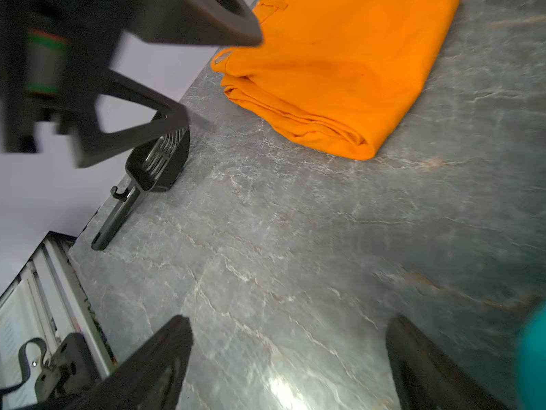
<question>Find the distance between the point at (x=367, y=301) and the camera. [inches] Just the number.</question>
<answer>7.2</answer>
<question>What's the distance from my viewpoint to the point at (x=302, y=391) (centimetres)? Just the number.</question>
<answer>18.0</answer>
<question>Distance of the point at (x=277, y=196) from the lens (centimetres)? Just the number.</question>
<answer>25.3</answer>
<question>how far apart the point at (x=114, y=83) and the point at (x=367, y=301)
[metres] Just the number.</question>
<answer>0.229</answer>
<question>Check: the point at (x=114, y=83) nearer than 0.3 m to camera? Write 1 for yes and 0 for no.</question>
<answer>1</answer>
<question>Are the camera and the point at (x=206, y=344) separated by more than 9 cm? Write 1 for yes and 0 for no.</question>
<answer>1</answer>
